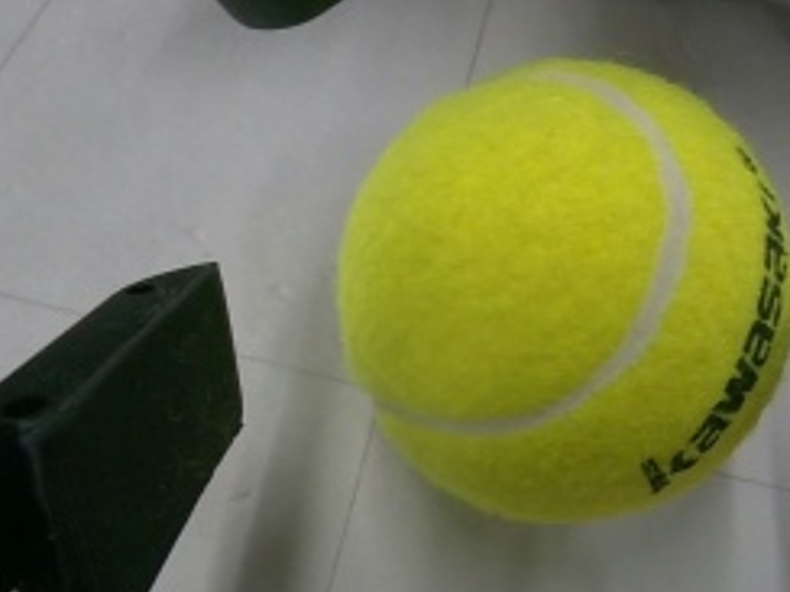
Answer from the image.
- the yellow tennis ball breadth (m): 0.060
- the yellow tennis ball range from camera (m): 0.080
